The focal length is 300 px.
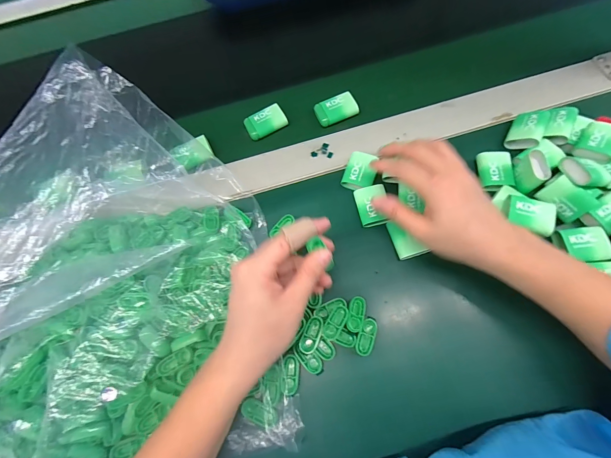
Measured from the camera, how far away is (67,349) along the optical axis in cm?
27.7

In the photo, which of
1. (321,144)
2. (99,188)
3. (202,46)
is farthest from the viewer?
(202,46)

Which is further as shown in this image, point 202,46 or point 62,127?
point 202,46

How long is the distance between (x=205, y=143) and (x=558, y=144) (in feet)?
1.363

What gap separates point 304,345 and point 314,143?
0.766 feet

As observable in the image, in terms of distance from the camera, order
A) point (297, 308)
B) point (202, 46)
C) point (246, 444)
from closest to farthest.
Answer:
point (297, 308) < point (246, 444) < point (202, 46)

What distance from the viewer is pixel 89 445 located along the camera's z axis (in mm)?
280

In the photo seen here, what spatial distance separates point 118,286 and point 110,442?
14.0cm

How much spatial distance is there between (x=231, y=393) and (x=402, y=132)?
12.89 inches

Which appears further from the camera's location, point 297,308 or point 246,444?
point 246,444

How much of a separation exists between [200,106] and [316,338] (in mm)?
420

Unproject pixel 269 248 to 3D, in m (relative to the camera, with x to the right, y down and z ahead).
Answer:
(-0.027, 0.015, 0.229)

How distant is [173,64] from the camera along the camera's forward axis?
44.7 cm

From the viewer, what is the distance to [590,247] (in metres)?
0.285

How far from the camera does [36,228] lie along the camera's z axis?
288mm

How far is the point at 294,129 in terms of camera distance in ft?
1.277

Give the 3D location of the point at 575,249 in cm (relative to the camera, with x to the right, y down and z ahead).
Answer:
(26.8, 2.0, 28.5)

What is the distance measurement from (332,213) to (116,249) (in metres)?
0.327

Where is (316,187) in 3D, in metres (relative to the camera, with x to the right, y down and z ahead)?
(0.021, -0.072, 0.515)

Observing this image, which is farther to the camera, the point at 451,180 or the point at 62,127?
the point at 62,127

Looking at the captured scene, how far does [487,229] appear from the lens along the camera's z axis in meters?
0.243

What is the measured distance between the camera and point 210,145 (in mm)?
384

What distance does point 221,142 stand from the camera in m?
0.387
